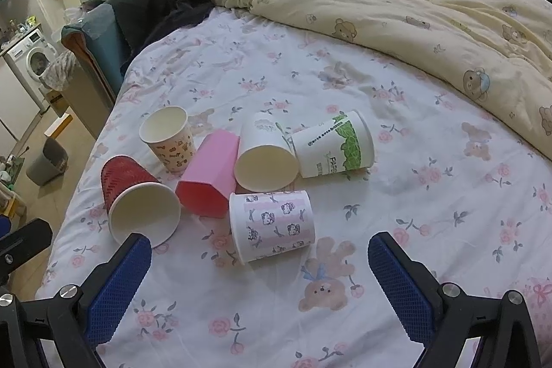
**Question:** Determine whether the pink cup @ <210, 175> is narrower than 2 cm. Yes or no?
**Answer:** no

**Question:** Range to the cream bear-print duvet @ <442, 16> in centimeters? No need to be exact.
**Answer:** 40

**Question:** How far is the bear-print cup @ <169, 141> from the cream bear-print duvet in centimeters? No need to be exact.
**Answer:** 57

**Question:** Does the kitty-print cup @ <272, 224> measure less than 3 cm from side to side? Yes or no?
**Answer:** no

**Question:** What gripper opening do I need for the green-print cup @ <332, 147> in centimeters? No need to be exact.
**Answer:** 6

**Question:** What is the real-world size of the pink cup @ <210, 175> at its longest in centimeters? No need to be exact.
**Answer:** 11

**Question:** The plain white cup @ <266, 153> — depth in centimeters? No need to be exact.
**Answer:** 27

